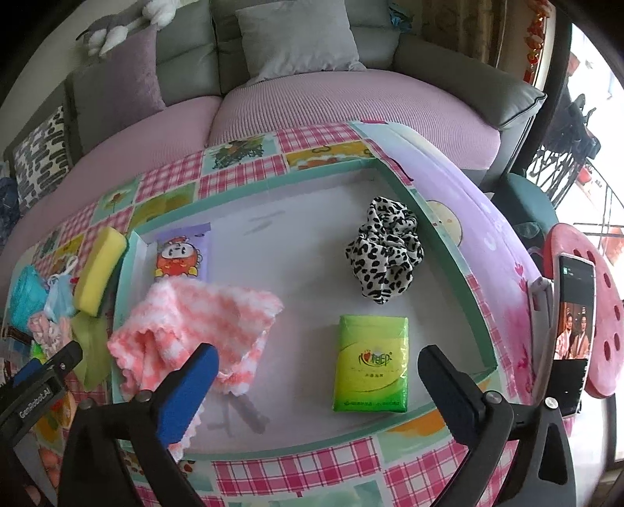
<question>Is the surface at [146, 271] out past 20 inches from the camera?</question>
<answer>No.</answer>
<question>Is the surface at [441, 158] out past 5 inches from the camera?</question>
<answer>Yes.</answer>
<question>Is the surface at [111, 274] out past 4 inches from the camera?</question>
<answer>Yes.</answer>
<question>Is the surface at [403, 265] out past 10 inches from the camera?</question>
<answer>No.</answer>
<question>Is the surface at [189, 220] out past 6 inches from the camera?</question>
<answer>Yes.</answer>
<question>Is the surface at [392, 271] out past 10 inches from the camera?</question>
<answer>No.</answer>
